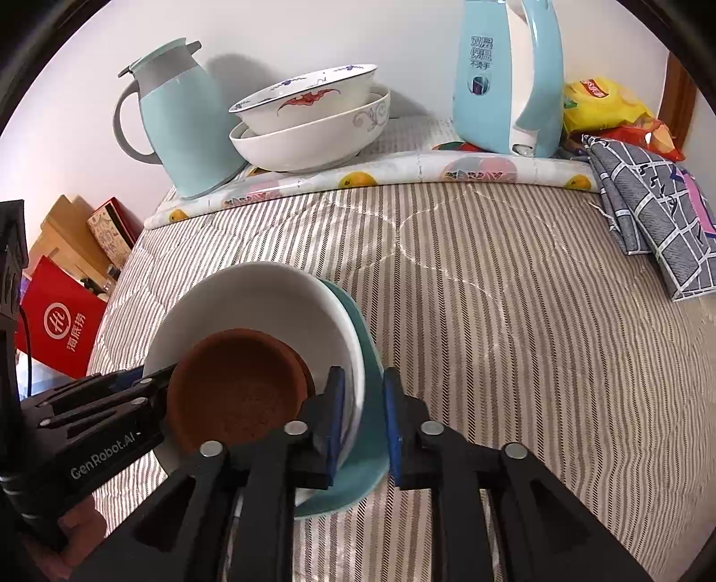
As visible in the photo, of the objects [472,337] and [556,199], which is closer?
[472,337]

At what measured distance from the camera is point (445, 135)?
30.4 cm

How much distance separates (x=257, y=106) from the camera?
198mm

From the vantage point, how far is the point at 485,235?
0.21 metres

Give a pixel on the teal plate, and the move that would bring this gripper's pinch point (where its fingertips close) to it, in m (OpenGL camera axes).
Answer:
[371,447], offset (0.003, -0.028, 0.016)

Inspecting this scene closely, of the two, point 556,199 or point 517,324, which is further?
point 556,199

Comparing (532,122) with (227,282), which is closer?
(227,282)

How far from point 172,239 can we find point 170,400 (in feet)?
0.93

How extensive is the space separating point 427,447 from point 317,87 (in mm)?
271

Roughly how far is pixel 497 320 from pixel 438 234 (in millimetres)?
88

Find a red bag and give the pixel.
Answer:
(58, 323)

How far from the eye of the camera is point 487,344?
0.17 metres

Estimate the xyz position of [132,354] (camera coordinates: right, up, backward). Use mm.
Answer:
(-251, -54, -217)

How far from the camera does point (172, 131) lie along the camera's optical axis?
236mm

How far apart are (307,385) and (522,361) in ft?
0.45

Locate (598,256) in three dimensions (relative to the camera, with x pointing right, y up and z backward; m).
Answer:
(0.218, 0.045, -0.184)

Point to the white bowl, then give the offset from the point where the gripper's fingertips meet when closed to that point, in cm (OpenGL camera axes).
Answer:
(268, 299), offset (-5.2, 3.9, -1.2)

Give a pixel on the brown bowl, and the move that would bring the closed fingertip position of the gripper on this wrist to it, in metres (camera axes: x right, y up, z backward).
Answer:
(242,395), offset (-0.060, -0.007, 0.010)

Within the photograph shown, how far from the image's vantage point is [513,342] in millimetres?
167

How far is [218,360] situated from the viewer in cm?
12.2

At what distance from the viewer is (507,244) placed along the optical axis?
0.20 metres
